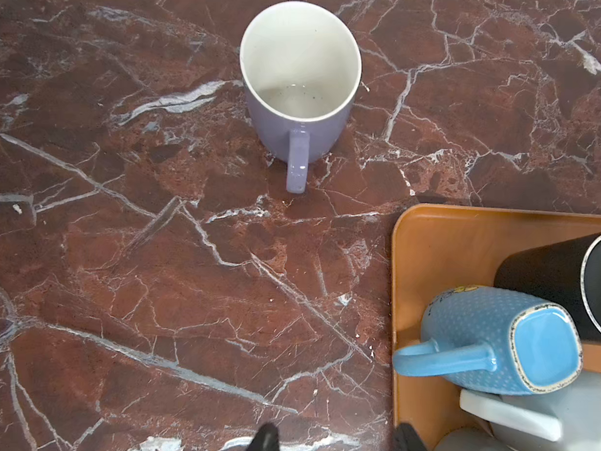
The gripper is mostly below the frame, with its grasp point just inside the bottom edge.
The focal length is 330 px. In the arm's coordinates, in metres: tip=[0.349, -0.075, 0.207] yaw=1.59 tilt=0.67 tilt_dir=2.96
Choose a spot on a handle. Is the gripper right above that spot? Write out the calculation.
Handle: pixel (486, 406)
Where the gripper would land: (298, 364)
Error right in the picture ≈ 0.142 m
Error up in the picture ≈ -0.028 m
Picture right, in the arm's axes = (cos(yaw), sin(yaw)) = (cos(1.59), sin(1.59)) = (-0.019, 1.000)
Picture up, in the arm's axes = (-sin(yaw), cos(yaw)) = (-1.000, -0.019)
Move = error right × picture right + error up × picture up = 0.142 × (-0.019, 1.000) + (-0.028) × (-1.000, -0.019) = (0.025, 0.143) m
Target = tip + move = (0.349, -0.075) + (0.025, 0.143) = (0.374, 0.068) m
Distance to move = √(0.025² + 0.143²) = 0.145 m
Lined up (within 0.02 m)? 0.145 ≥ 0.02, so no
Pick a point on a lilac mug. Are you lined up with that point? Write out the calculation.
Lilac mug: pixel (300, 55)
Where the gripper would land: (298, 364)
Error right in the picture ≈ -0.003 m
Error up in the picture ≈ 0.239 m
Picture right, in the arm's axes = (cos(yaw), sin(yaw)) = (cos(1.59), sin(1.59)) = (-0.019, 1.000)
Picture up, in the arm's axes = (-sin(yaw), cos(yaw)) = (-1.000, -0.019)
Move = error right × picture right + error up × picture up = -0.003 × (-0.019, 1.000) + 0.239 × (-1.000, -0.019) = (-0.239, -0.008) m
Target = tip + move = (0.349, -0.075) + (-0.239, -0.008) = (0.110, -0.083) m
Distance to move = √((-0.239)² + (-0.008)²) = 0.239 m
Lined up (within 0.02 m)? 0.239 ≥ 0.02, so no
